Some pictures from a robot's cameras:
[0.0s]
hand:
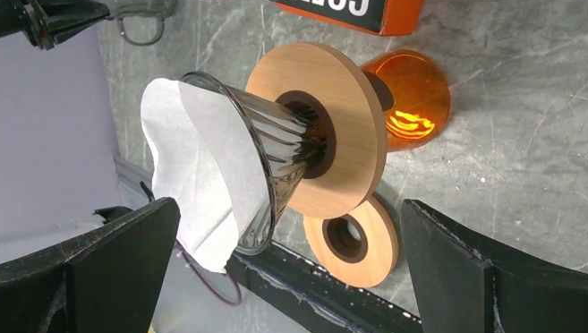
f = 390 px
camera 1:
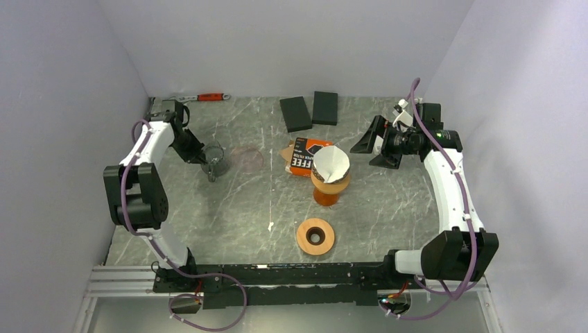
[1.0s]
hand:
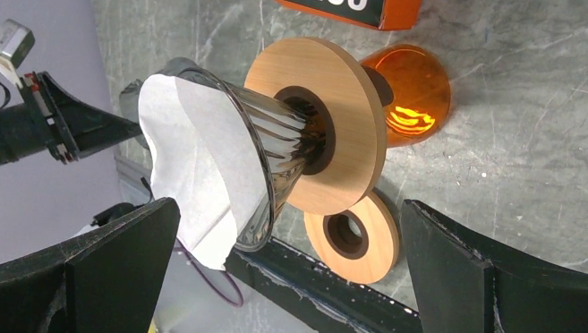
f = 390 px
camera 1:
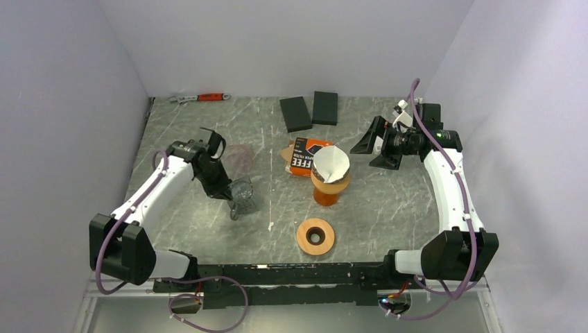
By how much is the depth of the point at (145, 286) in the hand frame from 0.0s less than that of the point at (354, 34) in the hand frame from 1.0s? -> 25 centimetres
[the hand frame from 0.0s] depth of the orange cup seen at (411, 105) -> roughly 29 centimetres
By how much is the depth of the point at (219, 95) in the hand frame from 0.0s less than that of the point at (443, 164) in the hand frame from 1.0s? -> 16 centimetres
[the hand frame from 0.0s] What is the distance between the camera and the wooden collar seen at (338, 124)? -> roughly 24 centimetres
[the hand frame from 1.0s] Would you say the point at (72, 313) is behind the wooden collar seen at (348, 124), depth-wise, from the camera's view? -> no
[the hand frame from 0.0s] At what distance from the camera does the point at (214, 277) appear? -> roughly 73 centimetres
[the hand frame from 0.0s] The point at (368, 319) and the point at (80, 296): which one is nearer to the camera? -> the point at (80, 296)
